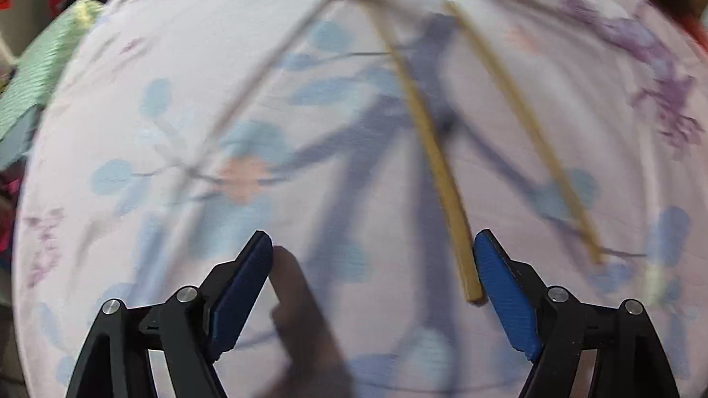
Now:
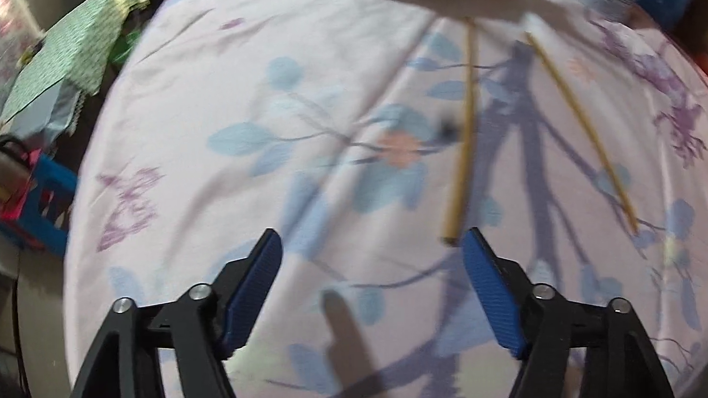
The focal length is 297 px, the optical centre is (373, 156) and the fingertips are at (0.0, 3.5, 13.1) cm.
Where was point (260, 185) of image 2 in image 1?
[123, 226]
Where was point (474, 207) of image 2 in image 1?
[328, 254]
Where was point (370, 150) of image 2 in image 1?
[210, 183]
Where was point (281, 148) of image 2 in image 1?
[138, 185]
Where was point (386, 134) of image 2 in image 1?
[230, 162]
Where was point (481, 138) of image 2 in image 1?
[350, 155]
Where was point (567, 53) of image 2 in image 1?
[506, 21]
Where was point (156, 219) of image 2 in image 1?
[61, 258]
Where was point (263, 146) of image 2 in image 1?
[126, 184]
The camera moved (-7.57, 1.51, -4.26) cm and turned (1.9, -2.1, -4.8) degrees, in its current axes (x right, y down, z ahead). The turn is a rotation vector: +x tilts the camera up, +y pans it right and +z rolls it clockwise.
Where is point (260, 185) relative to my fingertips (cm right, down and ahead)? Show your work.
Same point in image 1: (123, 226)
Lens distortion: too large to triangulate
Estimated depth ≈ 16.6 cm
Right of the camera ≈ -6.7 cm
Down from the camera ≈ 1.7 cm
From the fingertips = (right, down, depth) - fingertips = (-6.7, 1.7, 16.6) - (0.0, 3.5, 13.1) = (-6.7, -1.8, 3.5) cm
Between the fingers? no
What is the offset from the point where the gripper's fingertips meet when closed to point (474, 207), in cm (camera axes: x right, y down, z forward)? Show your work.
Same point in image 1: (328, 254)
Lens distortion: small
With the camera's turn undone = (328, 254) rotated by (-1.9, 2.1, 4.8) degrees = (330, 261)
Shift in x = 330 - 474 = -144 px
Pixels from centre = 330 - 373 = -43 px
Depth = (focal length × move right - pixels from centre × move ahead) / shift = (297 × (-7.57) - (-43) × (-4.26)) / (-144) = (-2248.29 - 183.18) / (-144) = -2431.47 / (-144) = 16.9 cm
Right of the camera ≈ 6.1 cm
Down from the camera ≈ 3.1 cm
From the fingertips = (right, down, depth) - fingertips = (6.1, 3.1, 16.9) - (0.0, 3.5, 13.1) = (6.1, -0.4, 3.8) cm
Between the fingers? no
